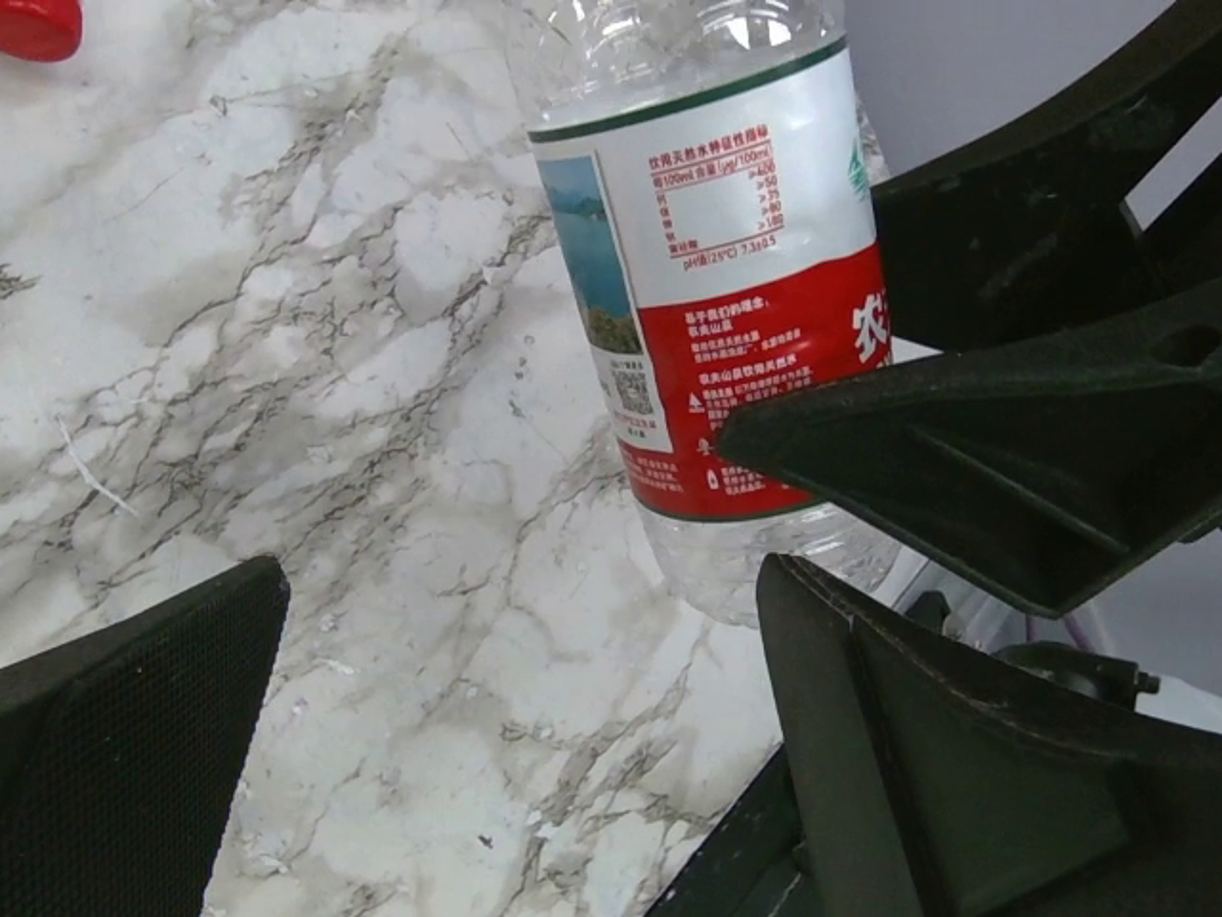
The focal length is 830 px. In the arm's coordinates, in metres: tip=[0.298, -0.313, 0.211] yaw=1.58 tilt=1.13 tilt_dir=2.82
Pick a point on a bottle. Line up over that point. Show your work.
Bottle: at (684, 94)
Where the gripper would land: (228, 586)
Error right in the picture: about 0.015 m
Error up in the picture: about 0.083 m
Picture right, in the arm's axes = (cos(yaw), sin(yaw)) = (cos(1.58), sin(1.58)) = (-0.009, 1.000)
Picture up, in the arm's axes = (-sin(yaw), cos(yaw)) = (-1.000, -0.009)
Move = error right * picture right + error up * picture up = 0.015 * (-0.009, 1.000) + 0.083 * (-1.000, -0.009) = (-0.083, 0.014) m
New position = tip + move = (0.298, -0.313) + (-0.083, 0.014) = (0.215, -0.299) m
Distance to move = sqrt((-0.083)^2 + 0.014^2) = 0.084 m
Lined up to begin with (within 0.02 m)? 0.084 >= 0.02, so no
